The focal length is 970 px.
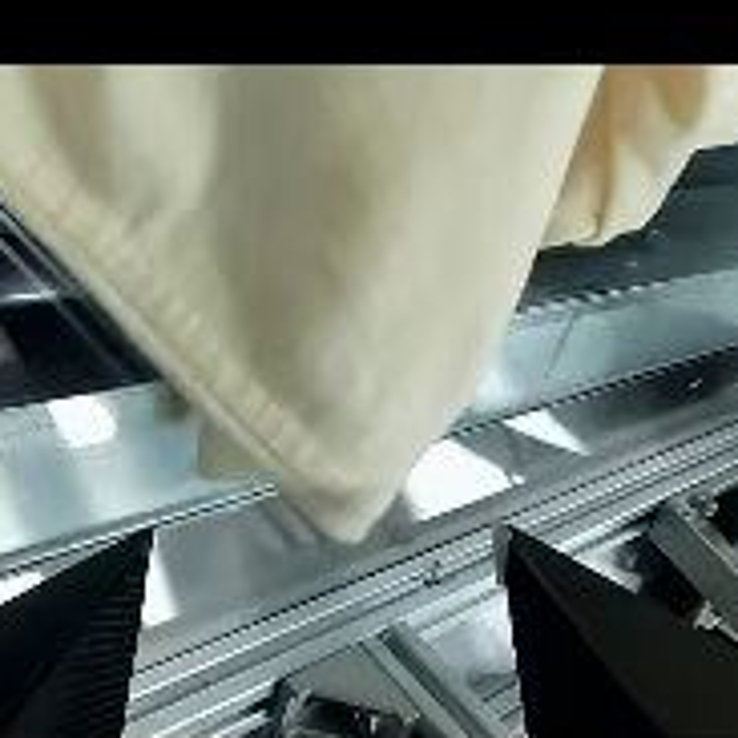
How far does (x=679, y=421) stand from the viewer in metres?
0.410

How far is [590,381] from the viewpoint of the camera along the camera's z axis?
0.342 meters

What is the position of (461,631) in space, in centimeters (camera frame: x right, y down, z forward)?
(3.2, 9.1, 33.5)

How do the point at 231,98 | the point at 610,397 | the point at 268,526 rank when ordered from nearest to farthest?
the point at 231,98 → the point at 268,526 → the point at 610,397

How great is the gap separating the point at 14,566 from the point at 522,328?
16.4 centimetres

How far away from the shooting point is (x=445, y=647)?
32.7cm

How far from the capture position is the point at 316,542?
28.9 centimetres

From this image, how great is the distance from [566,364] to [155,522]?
0.154 metres

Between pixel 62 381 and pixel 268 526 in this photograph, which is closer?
pixel 62 381

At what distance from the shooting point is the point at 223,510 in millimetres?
250

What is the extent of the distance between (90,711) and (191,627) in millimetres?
181

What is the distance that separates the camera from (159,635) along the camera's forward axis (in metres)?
0.263

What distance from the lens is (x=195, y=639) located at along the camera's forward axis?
275 mm

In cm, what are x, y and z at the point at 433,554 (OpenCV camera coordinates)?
(2.2, 6.4, 33.3)

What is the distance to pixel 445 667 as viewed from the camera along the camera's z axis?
0.293 meters

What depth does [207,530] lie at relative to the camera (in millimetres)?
250

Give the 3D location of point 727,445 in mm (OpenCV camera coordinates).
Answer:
(157, 34, 432)

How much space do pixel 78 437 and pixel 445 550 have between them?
0.166 m

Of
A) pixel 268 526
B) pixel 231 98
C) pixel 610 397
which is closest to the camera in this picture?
pixel 231 98

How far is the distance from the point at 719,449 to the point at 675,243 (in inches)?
4.84

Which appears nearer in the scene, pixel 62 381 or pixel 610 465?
pixel 62 381

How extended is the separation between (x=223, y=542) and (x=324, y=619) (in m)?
0.060

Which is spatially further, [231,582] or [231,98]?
[231,582]
